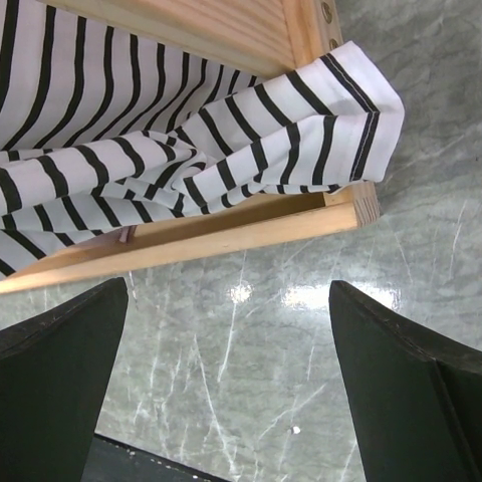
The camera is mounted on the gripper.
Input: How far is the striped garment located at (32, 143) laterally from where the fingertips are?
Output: 3.3 in to the left
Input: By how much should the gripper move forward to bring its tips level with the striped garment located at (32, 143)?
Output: 2.2 in
